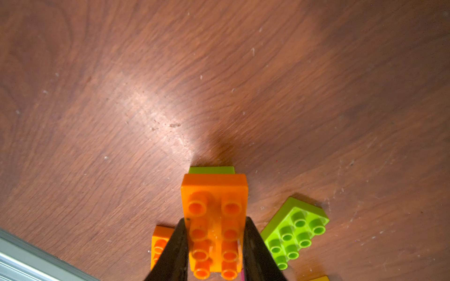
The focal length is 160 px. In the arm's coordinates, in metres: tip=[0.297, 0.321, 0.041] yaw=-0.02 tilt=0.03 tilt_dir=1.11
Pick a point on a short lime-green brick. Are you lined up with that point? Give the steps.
Short lime-green brick: pixel (211, 169)
Going straight down, the gripper lands at: (219, 227)
Offset right in the picture ~ -0.005 m
Offset up in the picture ~ 0.022 m
Picture right, in the arm's axes = (cos(yaw), sin(yaw)) = (cos(-0.02), sin(-0.02)) = (1.000, -0.020)
Picture up, in the arm's axes = (-sin(yaw), cos(yaw)) = (0.020, 1.000)
Move = offset right * picture right + offset up * picture up = -0.005 * (1.000, -0.020) + 0.022 * (0.020, 1.000) = (-0.005, 0.022) m
Target = tip + move = (0.297, 0.321) + (-0.005, 0.022) = (0.292, 0.343) m
Distance to move = sqrt((-0.005)**2 + 0.022**2) = 0.023 m
Lined up (within 0.02 m)? 0.023 >= 0.02, so no
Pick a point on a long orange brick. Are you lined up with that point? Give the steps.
Long orange brick: pixel (214, 191)
Going straight down, the gripper lands at: (219, 227)
Offset right in the picture ~ -0.003 m
Offset up in the picture ~ 0.030 m
Picture right, in the arm's axes = (cos(yaw), sin(yaw)) = (cos(-0.02), sin(-0.02)) = (1.000, -0.020)
Picture up, in the arm's axes = (-sin(yaw), cos(yaw)) = (0.020, 1.000)
Move = offset right * picture right + offset up * picture up = -0.003 * (1.000, -0.020) + 0.030 * (0.020, 1.000) = (-0.002, 0.030) m
Target = tip + move = (0.297, 0.321) + (-0.002, 0.030) = (0.295, 0.351) m
Distance to move = sqrt((-0.002)**2 + 0.030**2) = 0.030 m
Lined up (within 0.02 m)? 0.030 >= 0.02, so no
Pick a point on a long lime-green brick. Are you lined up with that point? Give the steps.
Long lime-green brick: pixel (295, 231)
Going straight down, the gripper lands at: (219, 227)
Offset right in the picture ~ 0.061 m
Offset up in the picture ~ -0.028 m
Picture right, in the arm's axes = (cos(yaw), sin(yaw)) = (cos(-0.02), sin(-0.02)) = (1.000, -0.020)
Picture up, in the arm's axes = (-sin(yaw), cos(yaw)) = (0.020, 1.000)
Move = offset right * picture right + offset up * picture up = 0.061 * (1.000, -0.020) + (-0.028) * (0.020, 1.000) = (0.060, -0.029) m
Target = tip + move = (0.297, 0.321) + (0.060, -0.029) = (0.357, 0.292) m
Distance to move = sqrt(0.060**2 + (-0.029)**2) = 0.067 m
Lined up (within 0.02 m)? 0.067 >= 0.02, so no
